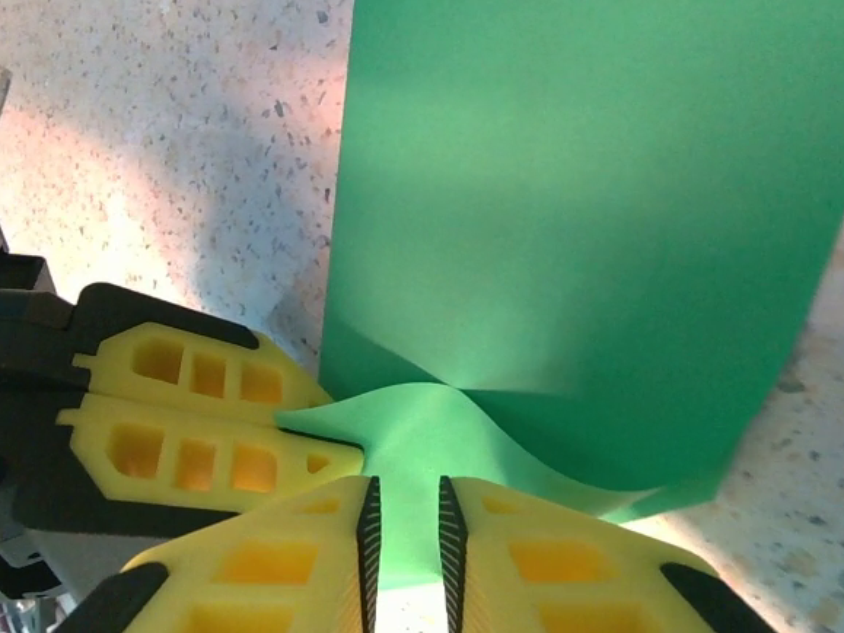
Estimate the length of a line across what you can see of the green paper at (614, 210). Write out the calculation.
Actual size ≈ 9.8 cm
Opposite edges: (339, 184), (835, 231)
Apparent size = √((835 - 339)² + (231 - 184)²) = 498 px
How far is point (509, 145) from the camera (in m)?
0.11
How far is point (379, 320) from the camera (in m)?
0.14
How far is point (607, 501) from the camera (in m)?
0.10
